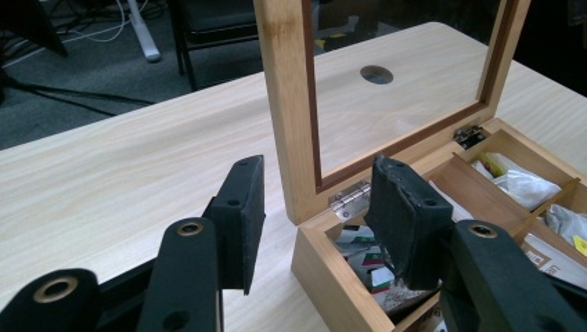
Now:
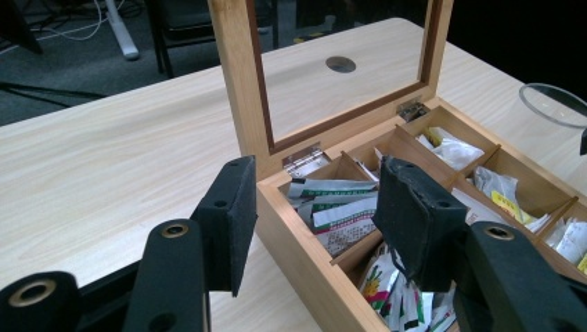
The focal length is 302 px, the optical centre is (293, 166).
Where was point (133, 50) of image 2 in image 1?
[155, 52]
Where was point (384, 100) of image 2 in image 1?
[440, 125]
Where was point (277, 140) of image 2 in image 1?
[325, 175]
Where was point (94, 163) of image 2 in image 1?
[118, 186]
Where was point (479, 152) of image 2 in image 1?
[554, 188]
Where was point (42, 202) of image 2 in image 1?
[63, 230]
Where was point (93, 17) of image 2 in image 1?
[116, 19]
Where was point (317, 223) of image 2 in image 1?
[376, 282]
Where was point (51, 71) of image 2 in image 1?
[76, 73]
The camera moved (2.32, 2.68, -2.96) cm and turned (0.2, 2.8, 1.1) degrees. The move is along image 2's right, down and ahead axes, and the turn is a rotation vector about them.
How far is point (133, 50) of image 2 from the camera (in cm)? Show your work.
Match in image 1: (155, 52)
Lens distortion: small
With the camera's turn undone = (155, 52) rotated by (-0.2, -2.8, -1.1) degrees = (135, 53)
Parallax in y = 53 − 50 = 3 px, too small to triangulate
Depth ≈ 145.7 cm
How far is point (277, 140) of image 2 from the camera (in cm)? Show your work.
Match in image 1: (325, 175)
Lens distortion: small
With the camera's turn undone = (325, 175) rotated by (-0.2, -2.8, -1.1) degrees = (310, 176)
Parallax in y = 176 − 140 = 36 px
Pixels from centre = 176 − 166 = 10 px
Depth = (focal length × move down − pixels from centre × move ahead) ÷ parallax = (302 × 2.68 − 10 × (-2.96)) ÷ 36 = (809.36 − (-29.6)) ÷ 36 = 838.96 ÷ 36 = 23.3 cm
